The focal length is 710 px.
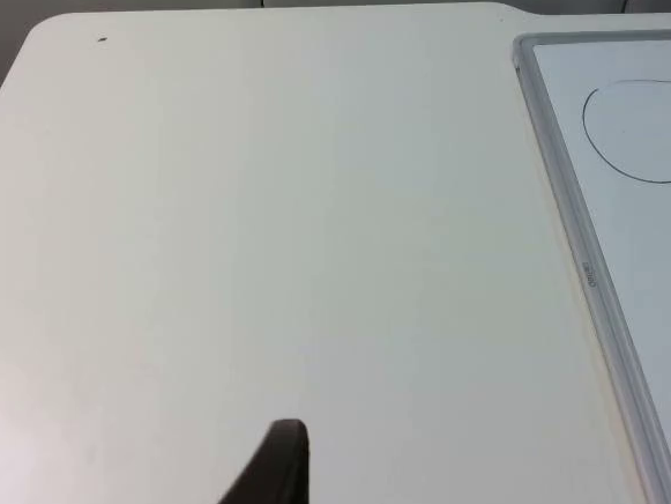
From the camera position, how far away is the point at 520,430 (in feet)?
1.371

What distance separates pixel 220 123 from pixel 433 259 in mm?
237

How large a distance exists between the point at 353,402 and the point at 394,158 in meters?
0.229

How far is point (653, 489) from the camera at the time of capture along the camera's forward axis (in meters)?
0.390

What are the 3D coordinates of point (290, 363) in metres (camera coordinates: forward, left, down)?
(0.455, 0.029, 0.072)

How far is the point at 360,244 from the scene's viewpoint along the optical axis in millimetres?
521

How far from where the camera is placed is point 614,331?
458 millimetres

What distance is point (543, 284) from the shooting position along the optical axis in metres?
0.489

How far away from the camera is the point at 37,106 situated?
64.7 cm

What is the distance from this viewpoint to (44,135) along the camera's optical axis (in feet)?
2.031

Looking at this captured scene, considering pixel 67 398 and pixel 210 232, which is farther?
pixel 210 232

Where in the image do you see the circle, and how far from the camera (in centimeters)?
(649, 130), 58.4 centimeters

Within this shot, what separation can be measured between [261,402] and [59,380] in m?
0.131

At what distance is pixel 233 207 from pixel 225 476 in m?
0.220

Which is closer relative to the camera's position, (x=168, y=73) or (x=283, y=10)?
(x=168, y=73)

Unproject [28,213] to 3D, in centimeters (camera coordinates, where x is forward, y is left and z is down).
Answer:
(55.6, 23.8, -3.0)

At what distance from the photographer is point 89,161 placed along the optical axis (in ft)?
1.950

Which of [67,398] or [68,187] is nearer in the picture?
[67,398]
